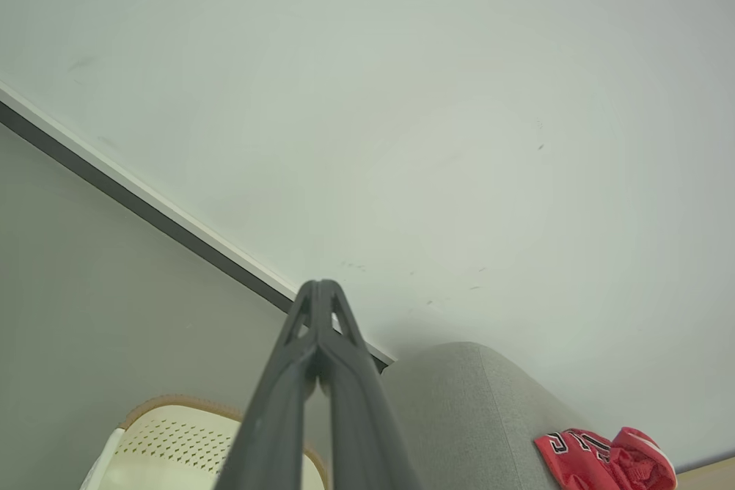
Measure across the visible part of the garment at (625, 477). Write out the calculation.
Actual size ≈ 15.5 cm
Edges: (554, 477), (675, 477)
Apparent size = 675 - 554 = 121 px
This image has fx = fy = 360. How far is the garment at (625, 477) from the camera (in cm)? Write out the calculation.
Distance from the camera = focal length * actual size / apparent size = 360 * 15.5 / 121 = 46.1 cm
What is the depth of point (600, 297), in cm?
73.0
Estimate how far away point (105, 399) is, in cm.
50.0
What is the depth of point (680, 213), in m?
0.60
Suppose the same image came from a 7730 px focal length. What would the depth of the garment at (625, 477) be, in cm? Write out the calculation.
Distance from the camera = focal length * actual size / apparent size = 7730 * 15.5 / 121 = 990.2 cm
